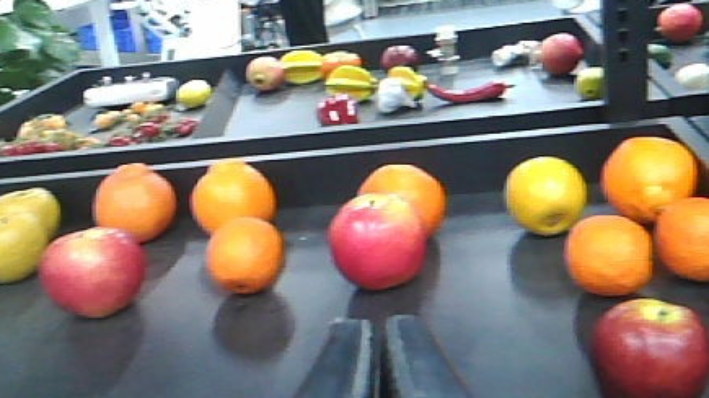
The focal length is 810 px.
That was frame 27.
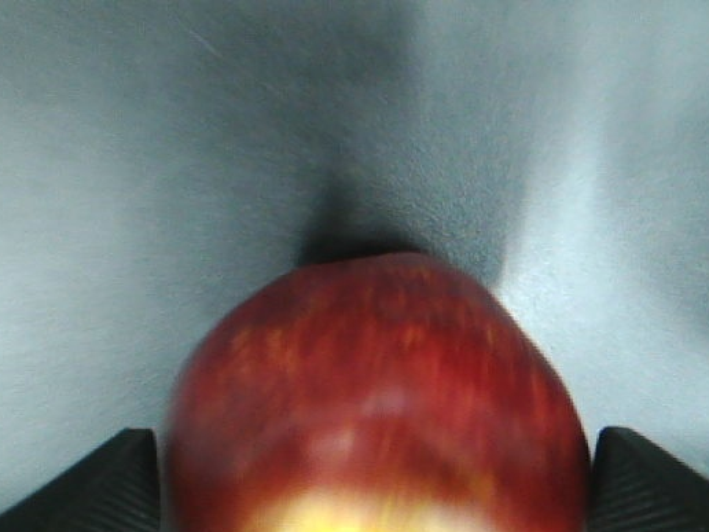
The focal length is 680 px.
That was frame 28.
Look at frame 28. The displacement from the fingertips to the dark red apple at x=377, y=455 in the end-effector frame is 0 mm right, 18 mm up and 19 mm back.
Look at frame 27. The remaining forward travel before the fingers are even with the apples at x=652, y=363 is 338 mm.
